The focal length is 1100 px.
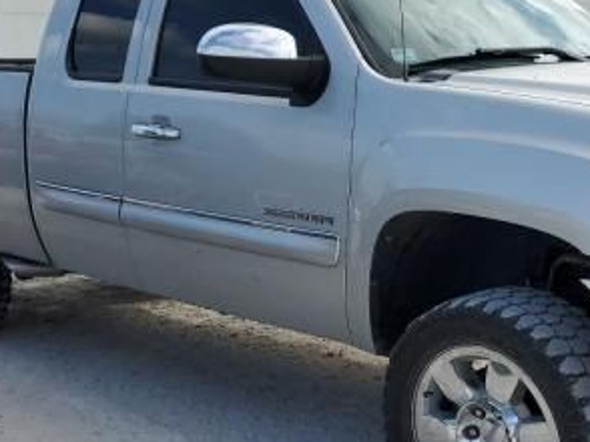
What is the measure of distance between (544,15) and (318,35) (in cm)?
106

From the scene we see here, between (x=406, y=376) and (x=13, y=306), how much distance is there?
3.89 meters

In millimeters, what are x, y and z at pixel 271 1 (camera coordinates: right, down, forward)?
(-80, -795, 4043)

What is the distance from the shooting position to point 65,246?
4975 millimetres

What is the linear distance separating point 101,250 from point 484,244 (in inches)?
72.9

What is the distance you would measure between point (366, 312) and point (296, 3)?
3.74 ft

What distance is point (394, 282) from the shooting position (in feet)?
11.7

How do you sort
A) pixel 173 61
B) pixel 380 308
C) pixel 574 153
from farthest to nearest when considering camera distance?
pixel 173 61, pixel 380 308, pixel 574 153

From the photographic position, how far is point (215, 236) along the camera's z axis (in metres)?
4.04

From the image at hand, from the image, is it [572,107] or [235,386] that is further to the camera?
[235,386]

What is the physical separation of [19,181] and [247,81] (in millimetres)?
1857

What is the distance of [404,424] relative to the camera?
333cm

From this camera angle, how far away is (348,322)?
3693mm

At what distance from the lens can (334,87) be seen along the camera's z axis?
3.64 metres

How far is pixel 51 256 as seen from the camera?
5.11 meters

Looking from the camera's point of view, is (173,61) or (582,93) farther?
(173,61)

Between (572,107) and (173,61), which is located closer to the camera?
(572,107)

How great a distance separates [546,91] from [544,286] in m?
0.62

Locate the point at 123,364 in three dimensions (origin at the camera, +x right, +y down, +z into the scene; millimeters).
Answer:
(-824, 696, 5437)

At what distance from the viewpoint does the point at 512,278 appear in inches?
139

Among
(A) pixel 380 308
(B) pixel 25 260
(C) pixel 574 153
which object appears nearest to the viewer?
(C) pixel 574 153

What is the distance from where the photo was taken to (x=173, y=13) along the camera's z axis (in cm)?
447

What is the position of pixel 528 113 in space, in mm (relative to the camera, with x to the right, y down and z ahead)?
(662, -306, 3080)
